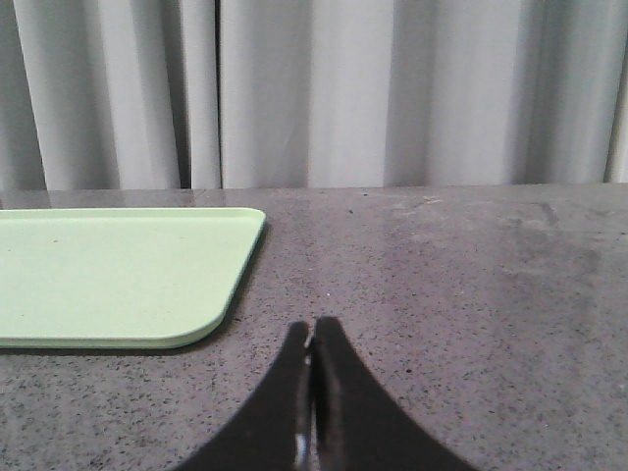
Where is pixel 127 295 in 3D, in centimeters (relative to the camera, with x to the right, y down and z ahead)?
(-14.1, 5.5, 37.3)

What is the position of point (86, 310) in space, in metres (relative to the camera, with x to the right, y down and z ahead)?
(-0.162, 0.063, 0.352)

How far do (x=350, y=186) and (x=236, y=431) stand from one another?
24.67 inches

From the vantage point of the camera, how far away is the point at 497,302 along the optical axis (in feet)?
1.151

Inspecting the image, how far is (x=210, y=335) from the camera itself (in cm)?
32.1

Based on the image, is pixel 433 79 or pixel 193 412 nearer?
pixel 193 412

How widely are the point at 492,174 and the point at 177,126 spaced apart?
1.457 feet

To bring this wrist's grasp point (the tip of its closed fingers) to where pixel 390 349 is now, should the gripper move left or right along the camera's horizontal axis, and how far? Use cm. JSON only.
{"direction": "right", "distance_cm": 4.6}

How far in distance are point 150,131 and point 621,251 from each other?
0.571 m

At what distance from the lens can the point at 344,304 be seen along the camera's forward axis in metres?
0.354

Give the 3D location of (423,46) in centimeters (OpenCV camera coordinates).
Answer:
(14.4, -22.7, 62.2)

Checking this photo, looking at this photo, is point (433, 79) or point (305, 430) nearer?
point (305, 430)

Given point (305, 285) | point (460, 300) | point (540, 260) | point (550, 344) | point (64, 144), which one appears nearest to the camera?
point (550, 344)

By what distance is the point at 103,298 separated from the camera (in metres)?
0.368

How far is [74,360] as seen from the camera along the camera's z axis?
0.300 m

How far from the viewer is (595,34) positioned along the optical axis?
593mm

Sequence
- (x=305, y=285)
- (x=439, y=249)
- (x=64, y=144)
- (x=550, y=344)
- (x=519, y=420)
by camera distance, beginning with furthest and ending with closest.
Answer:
(x=64, y=144) > (x=439, y=249) > (x=305, y=285) > (x=550, y=344) > (x=519, y=420)

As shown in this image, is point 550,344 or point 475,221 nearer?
point 550,344

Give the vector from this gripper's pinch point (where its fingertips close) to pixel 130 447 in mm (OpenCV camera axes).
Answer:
(-88, 74, 115)

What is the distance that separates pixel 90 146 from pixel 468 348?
0.611 meters

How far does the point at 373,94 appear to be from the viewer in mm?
633

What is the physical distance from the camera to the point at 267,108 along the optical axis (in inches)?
25.97

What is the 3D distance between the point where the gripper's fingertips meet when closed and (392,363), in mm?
183

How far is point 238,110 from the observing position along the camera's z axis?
655 mm

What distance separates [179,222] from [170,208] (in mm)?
26

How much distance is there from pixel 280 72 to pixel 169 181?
223mm

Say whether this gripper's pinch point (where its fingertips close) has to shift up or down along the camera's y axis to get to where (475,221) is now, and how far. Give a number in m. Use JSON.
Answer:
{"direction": "up", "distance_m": 0.035}
